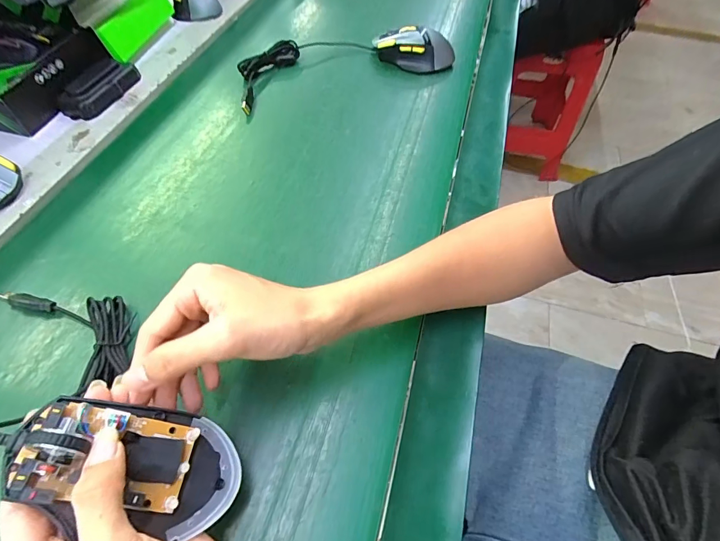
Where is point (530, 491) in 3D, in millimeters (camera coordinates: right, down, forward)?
(147, 191, 339)

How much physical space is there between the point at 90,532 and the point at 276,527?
0.382 feet

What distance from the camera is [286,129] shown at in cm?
47.5

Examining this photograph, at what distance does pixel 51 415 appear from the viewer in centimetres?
20.2

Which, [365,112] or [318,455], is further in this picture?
[365,112]

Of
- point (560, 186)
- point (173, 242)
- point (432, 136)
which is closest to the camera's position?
point (173, 242)

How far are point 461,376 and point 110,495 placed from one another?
23.2cm

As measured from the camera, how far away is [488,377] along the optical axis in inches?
15.69

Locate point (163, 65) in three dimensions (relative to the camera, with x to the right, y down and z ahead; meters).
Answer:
(-0.271, -0.282, 0.540)

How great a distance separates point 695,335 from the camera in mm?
1139

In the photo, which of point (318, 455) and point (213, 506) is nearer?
point (213, 506)

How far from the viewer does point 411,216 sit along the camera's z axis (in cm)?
41.3

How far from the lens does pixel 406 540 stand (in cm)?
24.6

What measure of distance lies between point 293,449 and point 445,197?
0.979 ft

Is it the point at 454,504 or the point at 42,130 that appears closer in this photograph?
the point at 454,504

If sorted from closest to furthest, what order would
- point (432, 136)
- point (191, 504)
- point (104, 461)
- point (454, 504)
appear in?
point (104, 461), point (191, 504), point (454, 504), point (432, 136)

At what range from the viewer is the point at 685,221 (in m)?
0.247

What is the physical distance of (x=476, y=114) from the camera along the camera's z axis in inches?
20.72

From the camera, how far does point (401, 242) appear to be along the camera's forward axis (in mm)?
389

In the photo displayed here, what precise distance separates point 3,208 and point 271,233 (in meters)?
0.262

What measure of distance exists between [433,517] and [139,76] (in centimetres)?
60.2

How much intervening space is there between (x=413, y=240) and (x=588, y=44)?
1.190 meters

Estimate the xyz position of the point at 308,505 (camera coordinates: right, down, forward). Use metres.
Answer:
(-0.034, 0.155, 0.259)
